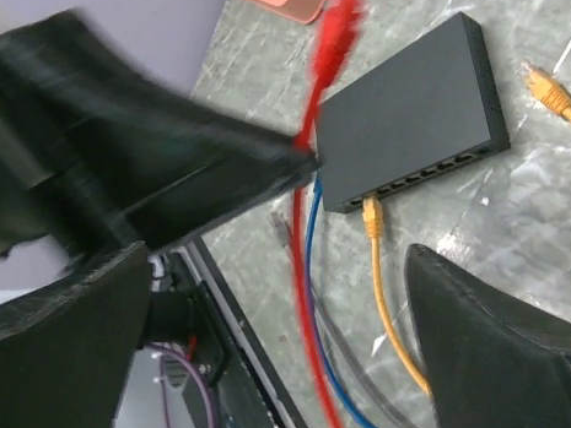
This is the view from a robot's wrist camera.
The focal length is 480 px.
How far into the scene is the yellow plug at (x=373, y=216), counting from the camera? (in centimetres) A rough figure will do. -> ~38 centimetres
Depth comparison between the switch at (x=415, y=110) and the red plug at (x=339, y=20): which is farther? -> the switch
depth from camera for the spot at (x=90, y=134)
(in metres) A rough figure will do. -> ~0.19 metres
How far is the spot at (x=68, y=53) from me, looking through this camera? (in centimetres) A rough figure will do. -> ~18 centimetres
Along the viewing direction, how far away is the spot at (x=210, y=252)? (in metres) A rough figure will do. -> ~0.62 metres
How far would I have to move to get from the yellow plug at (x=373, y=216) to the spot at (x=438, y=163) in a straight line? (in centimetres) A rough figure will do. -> ~7 centimetres
